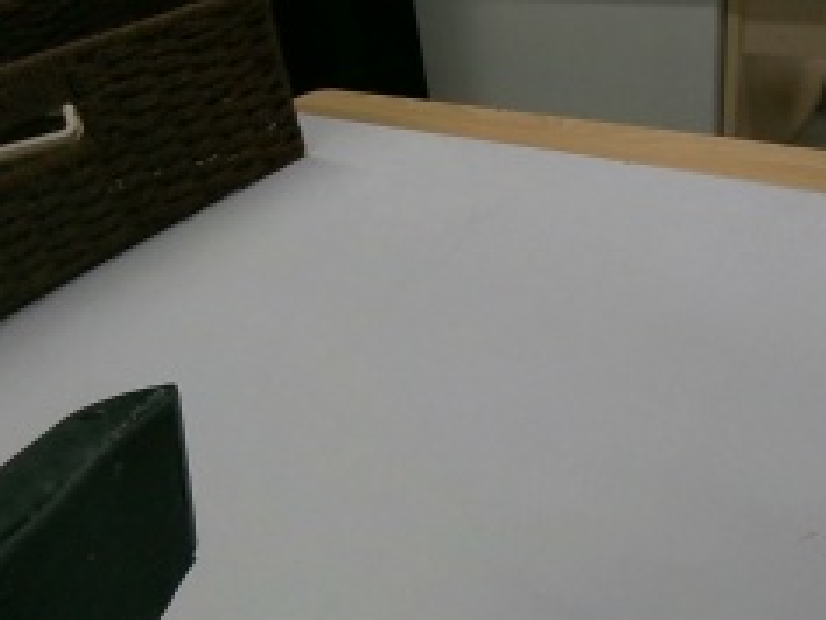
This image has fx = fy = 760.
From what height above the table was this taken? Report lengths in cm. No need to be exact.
roughly 21 cm
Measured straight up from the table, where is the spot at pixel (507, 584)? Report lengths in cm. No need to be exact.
roughly 0 cm
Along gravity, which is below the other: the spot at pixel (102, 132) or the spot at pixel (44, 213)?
the spot at pixel (44, 213)
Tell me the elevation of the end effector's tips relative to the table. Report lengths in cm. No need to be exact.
roughly 13 cm
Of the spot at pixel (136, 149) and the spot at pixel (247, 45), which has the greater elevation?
the spot at pixel (247, 45)
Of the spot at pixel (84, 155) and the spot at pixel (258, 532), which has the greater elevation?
the spot at pixel (84, 155)
